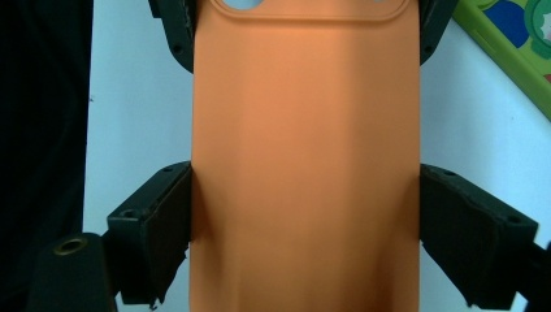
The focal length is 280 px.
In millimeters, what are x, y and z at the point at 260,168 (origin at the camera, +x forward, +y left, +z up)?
(79, 4, -3)

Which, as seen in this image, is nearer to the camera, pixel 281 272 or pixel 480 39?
pixel 281 272

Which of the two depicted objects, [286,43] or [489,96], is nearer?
[286,43]

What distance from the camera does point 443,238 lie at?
0.072 meters

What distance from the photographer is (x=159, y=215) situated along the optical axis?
0.063 metres

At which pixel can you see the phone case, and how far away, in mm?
[306, 163], 79 mm

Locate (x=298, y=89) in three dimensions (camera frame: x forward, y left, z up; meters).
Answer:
(0.079, -0.007, 0.019)

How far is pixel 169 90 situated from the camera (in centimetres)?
16.5

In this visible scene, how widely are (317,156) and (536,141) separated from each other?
17.8cm

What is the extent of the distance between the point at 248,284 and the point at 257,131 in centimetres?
4.3

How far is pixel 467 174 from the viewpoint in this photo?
0.172 m

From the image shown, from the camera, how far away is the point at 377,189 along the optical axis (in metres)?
0.080

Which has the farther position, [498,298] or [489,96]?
[489,96]

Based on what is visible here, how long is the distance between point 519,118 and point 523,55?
0.040 m

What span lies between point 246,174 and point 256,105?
0.019 meters

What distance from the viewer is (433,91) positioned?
17.2 centimetres

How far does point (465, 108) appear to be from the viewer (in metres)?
0.173

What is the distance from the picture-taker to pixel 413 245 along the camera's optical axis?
81mm
